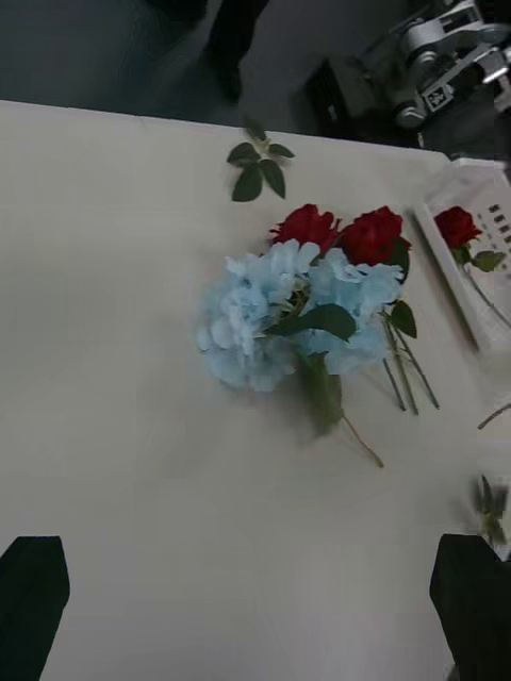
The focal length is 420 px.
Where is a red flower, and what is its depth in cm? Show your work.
Location: (457, 228)
Opposite edges: (446, 209), (468, 244)
Size in pixels = √((468 − 446)² + (244 − 209)²) = 41 px
True size ≈ 7.6 cm
Depth = focal length × true size ÷ size in pixels = 420 × 7.6 ÷ 41 = 77.9 cm
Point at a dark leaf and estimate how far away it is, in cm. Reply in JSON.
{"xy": [250, 183], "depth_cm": 53.9}
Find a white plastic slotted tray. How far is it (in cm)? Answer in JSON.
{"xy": [484, 189], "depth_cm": 90.1}
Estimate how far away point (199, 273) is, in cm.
44.7
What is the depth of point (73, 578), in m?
0.29
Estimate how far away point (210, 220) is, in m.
0.48
